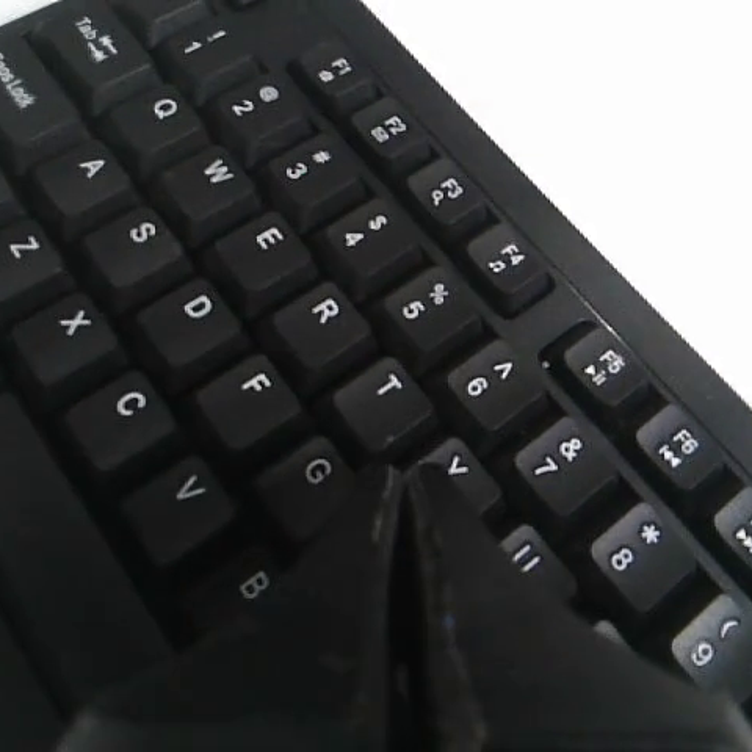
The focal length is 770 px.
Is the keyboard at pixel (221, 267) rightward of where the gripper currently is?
no
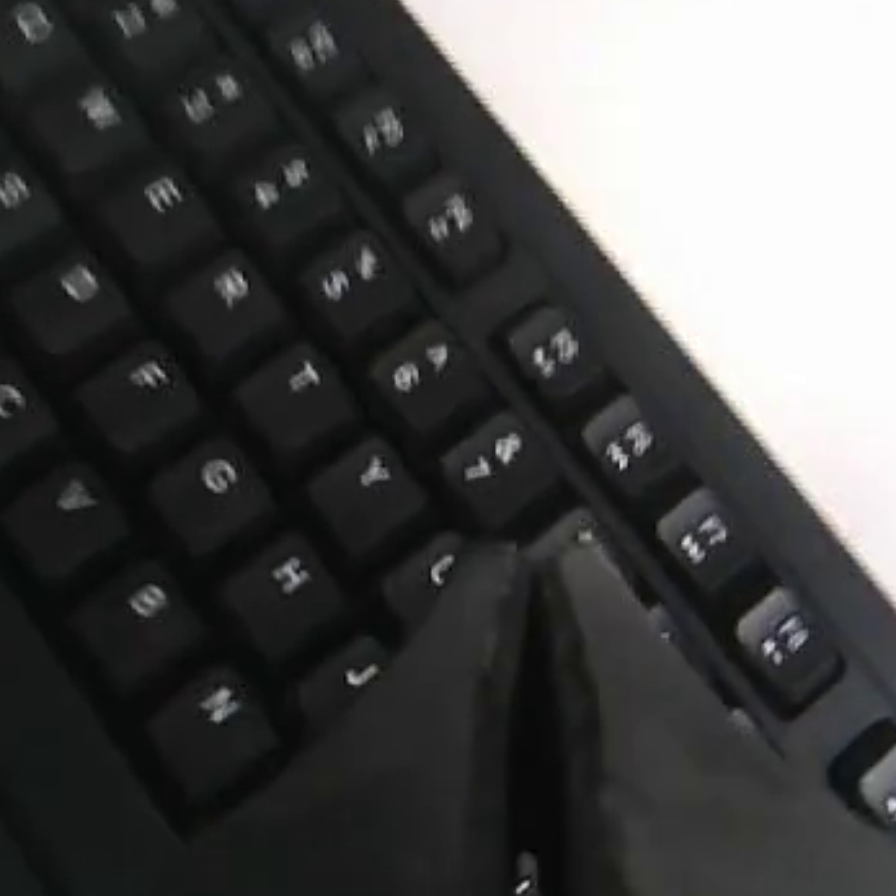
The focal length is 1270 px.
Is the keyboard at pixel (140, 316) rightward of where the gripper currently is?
no
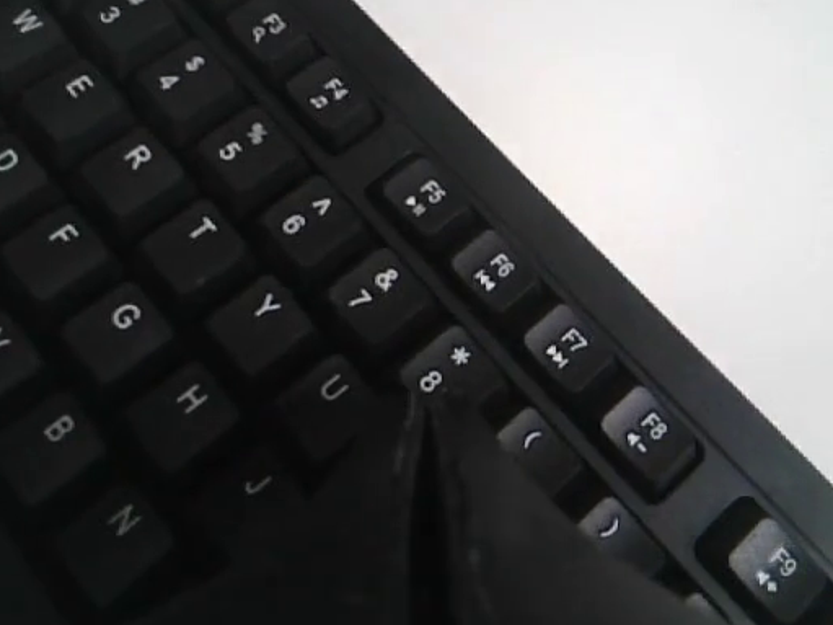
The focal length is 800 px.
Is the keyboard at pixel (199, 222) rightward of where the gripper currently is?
no
